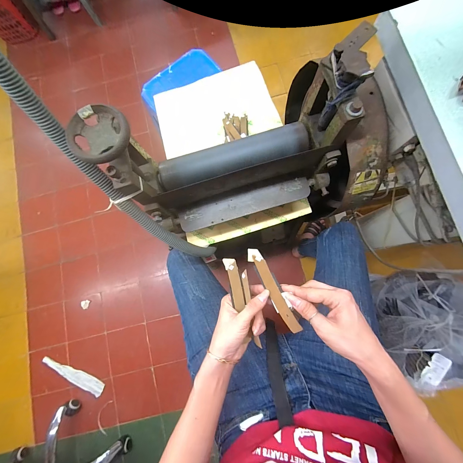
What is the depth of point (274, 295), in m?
0.32
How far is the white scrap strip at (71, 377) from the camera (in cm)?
100.4
